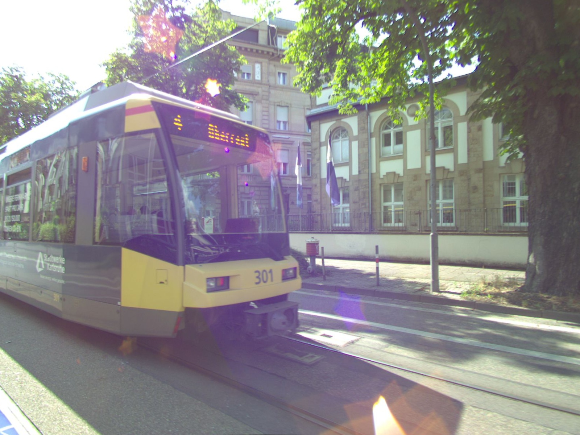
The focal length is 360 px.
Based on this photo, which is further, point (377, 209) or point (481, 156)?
point (377, 209)

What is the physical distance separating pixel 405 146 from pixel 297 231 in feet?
52.8

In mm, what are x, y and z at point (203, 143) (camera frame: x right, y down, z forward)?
(-1455, -1212, 5978)

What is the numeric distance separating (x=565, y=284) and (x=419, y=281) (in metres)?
2.97

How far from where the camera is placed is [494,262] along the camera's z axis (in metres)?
11.3

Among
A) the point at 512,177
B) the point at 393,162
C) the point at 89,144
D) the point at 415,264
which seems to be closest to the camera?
the point at 89,144

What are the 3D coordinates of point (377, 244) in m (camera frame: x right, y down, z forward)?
(3.19, 0.96, 13.53)

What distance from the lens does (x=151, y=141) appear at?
18.1ft

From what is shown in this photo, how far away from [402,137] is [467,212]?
22.4 ft

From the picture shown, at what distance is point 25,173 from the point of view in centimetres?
666

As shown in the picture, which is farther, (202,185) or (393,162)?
(393,162)

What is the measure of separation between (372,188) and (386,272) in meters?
10.2

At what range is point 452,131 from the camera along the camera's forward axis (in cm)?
1790

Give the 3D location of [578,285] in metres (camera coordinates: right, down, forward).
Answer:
(5.07, 1.17, 6.78)

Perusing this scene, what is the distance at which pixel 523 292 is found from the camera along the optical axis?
714cm

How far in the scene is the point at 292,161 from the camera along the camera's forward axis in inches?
193

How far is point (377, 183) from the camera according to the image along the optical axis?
20.0 m

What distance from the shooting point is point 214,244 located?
3487 millimetres

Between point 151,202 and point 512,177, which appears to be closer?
point 151,202

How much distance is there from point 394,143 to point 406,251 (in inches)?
349

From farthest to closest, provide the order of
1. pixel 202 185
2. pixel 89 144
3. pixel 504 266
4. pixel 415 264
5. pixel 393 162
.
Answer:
pixel 393 162 → pixel 415 264 → pixel 504 266 → pixel 89 144 → pixel 202 185

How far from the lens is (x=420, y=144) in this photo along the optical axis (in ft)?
61.3

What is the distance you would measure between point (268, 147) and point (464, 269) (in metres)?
8.64
